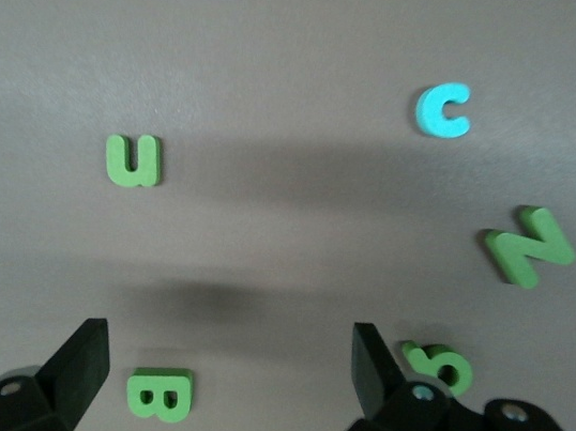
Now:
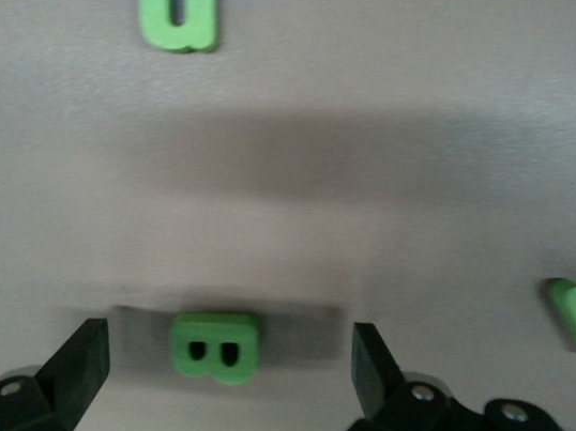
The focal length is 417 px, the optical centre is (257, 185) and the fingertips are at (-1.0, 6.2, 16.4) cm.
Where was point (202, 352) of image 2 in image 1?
[151, 398]
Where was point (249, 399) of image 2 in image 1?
out of view
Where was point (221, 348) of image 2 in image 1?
[164, 395]
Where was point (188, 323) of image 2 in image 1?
[140, 376]
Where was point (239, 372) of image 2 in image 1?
[177, 412]
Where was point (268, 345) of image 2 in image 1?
[199, 392]
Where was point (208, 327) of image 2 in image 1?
[154, 379]
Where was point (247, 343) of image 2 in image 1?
[184, 391]
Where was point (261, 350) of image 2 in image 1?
[194, 396]
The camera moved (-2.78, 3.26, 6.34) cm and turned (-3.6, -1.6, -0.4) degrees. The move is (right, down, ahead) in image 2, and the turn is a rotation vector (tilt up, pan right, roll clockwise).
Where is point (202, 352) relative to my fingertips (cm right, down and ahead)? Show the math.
Match in image 1: (151, 398)
Lens distortion: small
Corrected for the turn = (151, 398) rotated by (3.6, 1.6, 0.4) degrees = (165, 364)
Shift in x = 165 - 202 = -37 px
Pixels from centre = 165 - 257 = -92 px
Depth = (focal length × move right - pixels from centre × move ahead) / shift = (417 × (-2.78) - (-92) × 6.34) / (-37) = (-1159.26 - (-583.28)) / (-37) = -575.98 / (-37) = 15.6 cm
Right of the camera = (x - centre x) × depth / focal length = (202 - 257) × 15.6 / 417 = -2.1 cm
Down from the camera = (y - centre y) × depth / focal length = (352 - 185) × 15.6 / 417 = 6.2 cm
From the fingertips = (right, down, depth) - fingertips = (-2.1, 6.2, 15.6) - (-1.0, 6.2, 16.4) = (-1.1, 0.0, -0.8) cm
Would closing now pinch that exact spot? yes
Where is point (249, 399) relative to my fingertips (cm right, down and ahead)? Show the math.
Match in image 1: out of view, so can't triangulate
Depth ≈ 16.0 cm
Right of the camera = (x - centre x) × depth / focal length = (249 - 257) × 16.0 / 417 = -0.3 cm
Down from the camera = (y - centre y) × depth / focal length = (399 - 185) × 16.0 / 417 = 8.2 cm
From the fingertips = (right, down, depth) - fingertips = (-0.3, 8.2, 16.0) - (-1.0, 6.2, 16.4) = (0.7, 2.0, -0.4) cm
Would closing now pinch that exact spot? no
